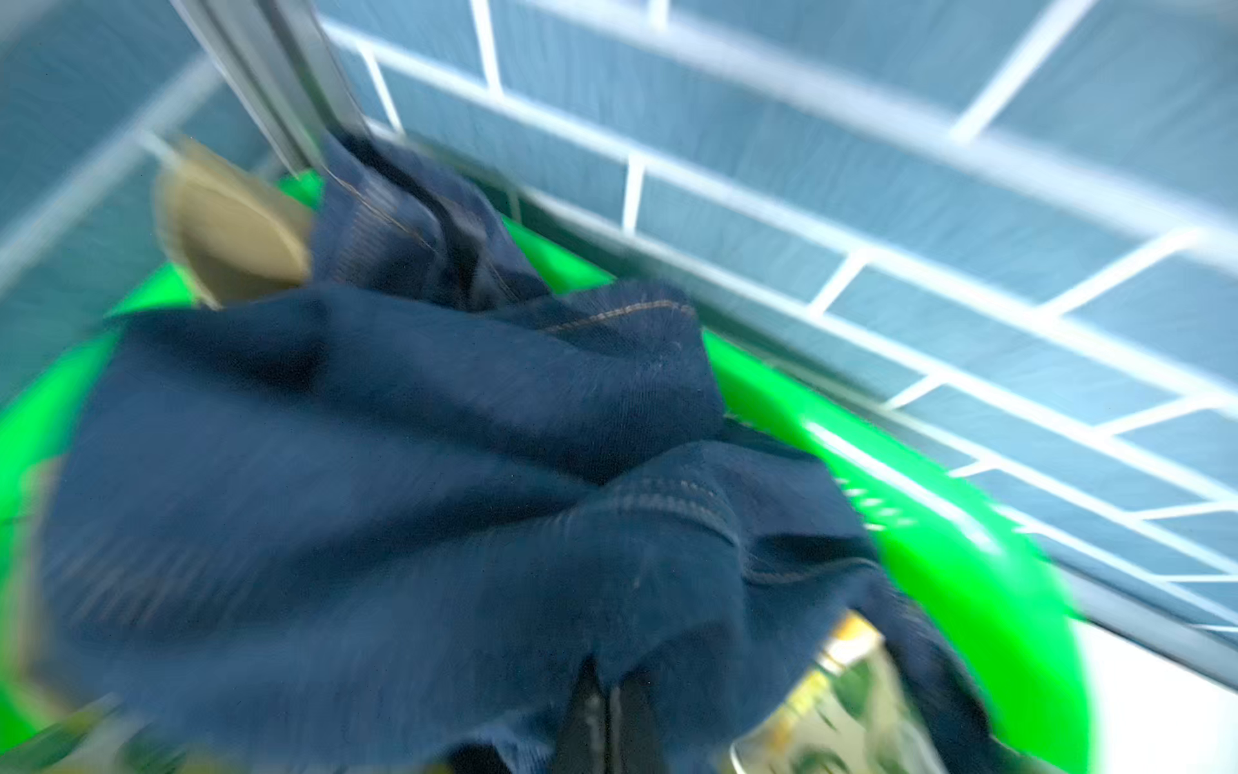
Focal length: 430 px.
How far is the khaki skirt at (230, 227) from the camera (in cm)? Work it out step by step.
True span ≈ 5.2 cm
Endpoints: (194, 293), (258, 179)
Span in pixels = √((258 - 194)² + (293 - 179)²) = 131 px
Depth = focal length · true span / span in pixels = 430 · 5.2 / 131 = 17.1 cm
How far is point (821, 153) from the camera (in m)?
0.157
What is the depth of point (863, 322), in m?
0.213
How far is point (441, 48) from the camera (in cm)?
18.8
